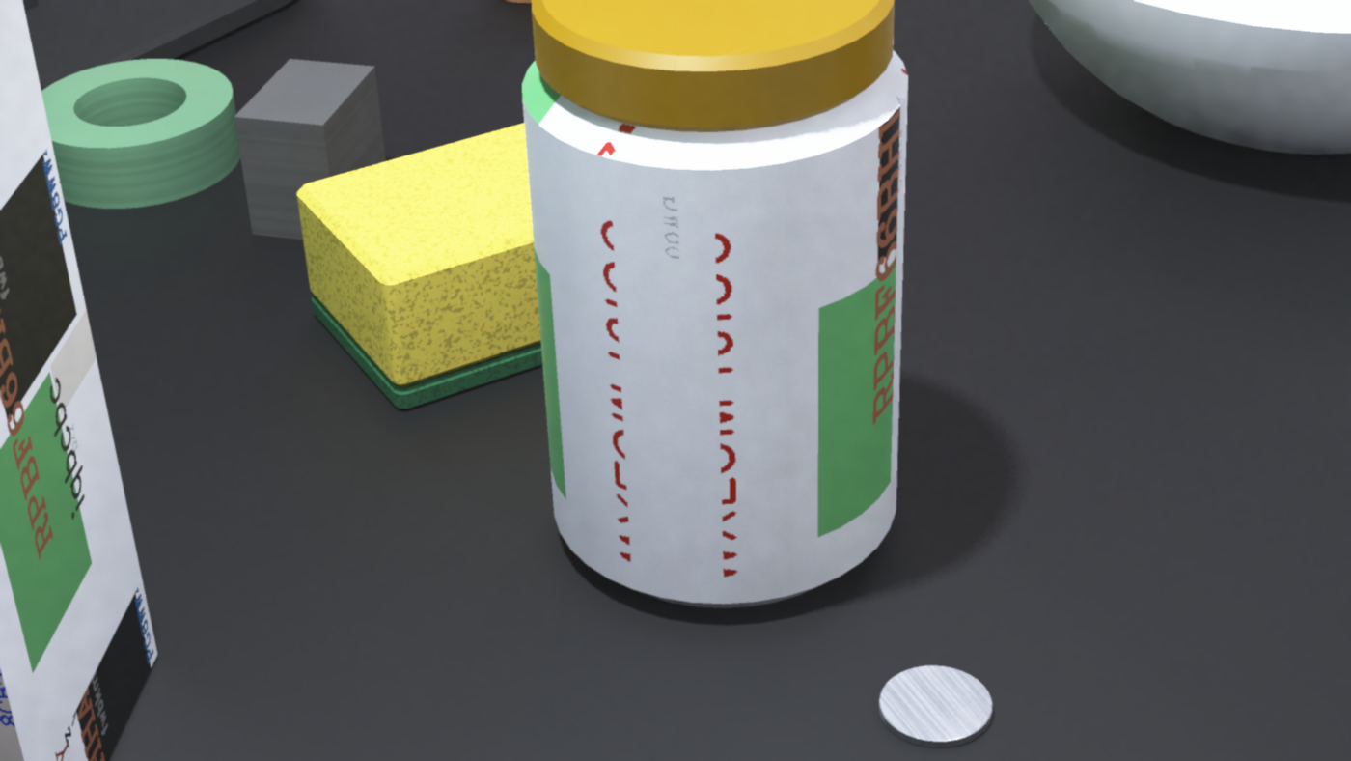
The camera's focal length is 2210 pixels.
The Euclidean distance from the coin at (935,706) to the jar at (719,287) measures 9.3 cm.
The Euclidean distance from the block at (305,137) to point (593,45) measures 20.1 cm.
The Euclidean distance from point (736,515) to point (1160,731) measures 9.2 cm.
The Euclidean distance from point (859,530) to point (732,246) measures 8.0 cm.
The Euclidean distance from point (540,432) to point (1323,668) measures 18.5 cm.
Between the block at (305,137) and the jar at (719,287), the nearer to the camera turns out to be the jar.
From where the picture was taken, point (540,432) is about 51.9 cm away.
